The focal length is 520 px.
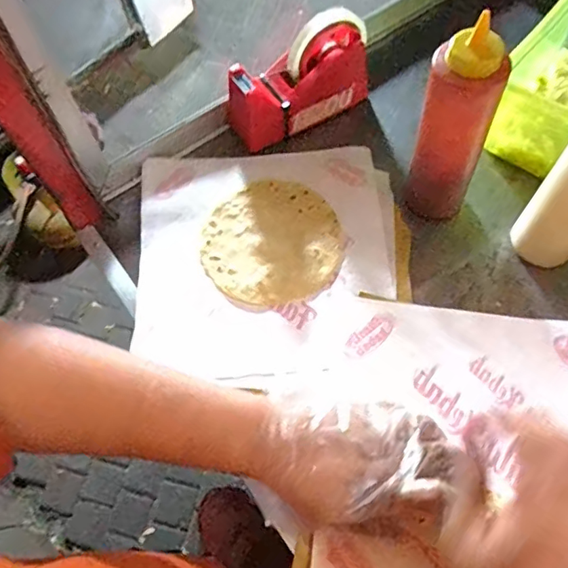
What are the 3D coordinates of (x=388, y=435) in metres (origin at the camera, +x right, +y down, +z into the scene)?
(0.076, 0.110, 0.380)

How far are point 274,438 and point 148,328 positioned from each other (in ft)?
0.593

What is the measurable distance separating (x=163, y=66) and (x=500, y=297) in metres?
1.790

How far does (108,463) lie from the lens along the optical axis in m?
0.472

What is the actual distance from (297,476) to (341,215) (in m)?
0.274

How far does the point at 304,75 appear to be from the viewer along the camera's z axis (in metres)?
0.547

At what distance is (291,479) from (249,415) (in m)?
0.053

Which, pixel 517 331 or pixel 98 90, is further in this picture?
pixel 98 90

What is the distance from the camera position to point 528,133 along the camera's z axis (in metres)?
0.534

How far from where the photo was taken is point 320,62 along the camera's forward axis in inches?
21.33

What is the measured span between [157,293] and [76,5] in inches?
48.29

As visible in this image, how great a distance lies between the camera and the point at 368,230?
526 millimetres

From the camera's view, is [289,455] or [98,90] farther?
[98,90]

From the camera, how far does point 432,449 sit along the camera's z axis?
38.8cm

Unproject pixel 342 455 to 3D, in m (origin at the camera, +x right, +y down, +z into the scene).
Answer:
(0.042, 0.122, 0.370)

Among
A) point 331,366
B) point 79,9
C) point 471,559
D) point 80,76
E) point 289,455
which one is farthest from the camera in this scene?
point 80,76

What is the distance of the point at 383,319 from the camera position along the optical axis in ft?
1.574

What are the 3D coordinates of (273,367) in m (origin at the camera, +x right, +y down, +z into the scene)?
(-0.009, 0.075, 0.469)

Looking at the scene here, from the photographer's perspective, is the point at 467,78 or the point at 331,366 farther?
the point at 331,366

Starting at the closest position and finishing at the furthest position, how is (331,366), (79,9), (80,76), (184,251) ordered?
(331,366)
(184,251)
(79,9)
(80,76)

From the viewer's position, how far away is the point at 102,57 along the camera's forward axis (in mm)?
1660

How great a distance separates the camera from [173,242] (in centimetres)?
53.9

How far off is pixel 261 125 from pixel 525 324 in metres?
0.328
